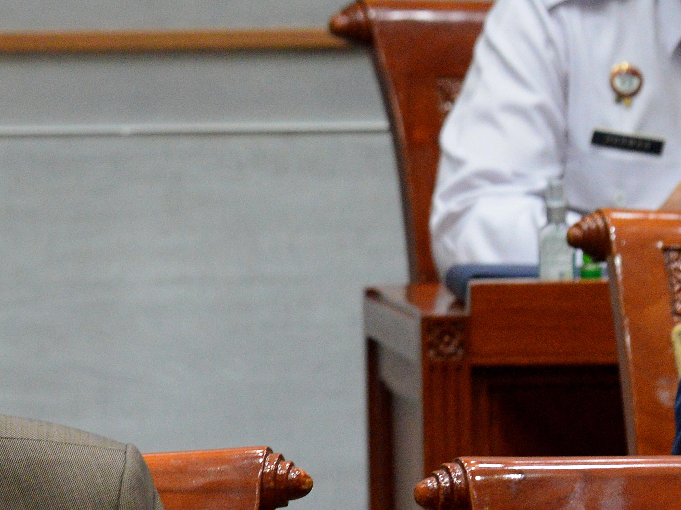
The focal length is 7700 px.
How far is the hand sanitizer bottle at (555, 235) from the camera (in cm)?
805.0
